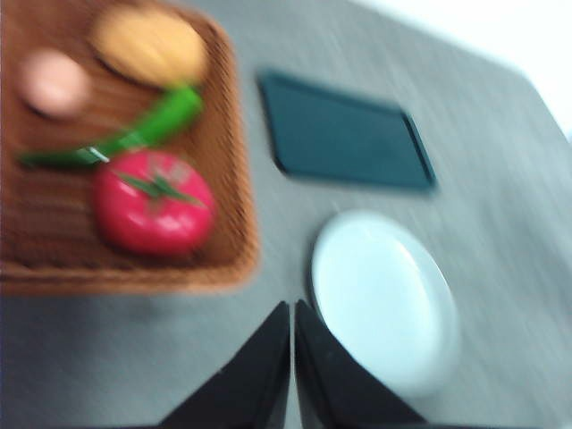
So is pixel (71, 125) further from the camera than 30 in, would you say? Yes or no?
Answer: no
So is pixel (224, 73) further from the camera than 10 in, would you say? Yes or no?
Answer: yes
So is pixel (511, 116) further from the camera than 20 in, would you say? Yes or no?
Answer: yes
So is pixel (235, 332) further from the camera than 30 in, would you say? Yes or no?
Answer: no
So is pixel (4, 342) further from the camera than 4 in, would you say? Yes or no?
Answer: yes
So is pixel (515, 238) further from the camera than 40 in, would you say? Yes or no?
Answer: no
Work out how far pixel (513, 201) is from the camera's viewpoint. Measure in inches. Just the number.
Answer: 27.5
Quick check: how far is pixel (511, 116) from pixel (71, 125) (inches)? Just the number.
Answer: 34.2
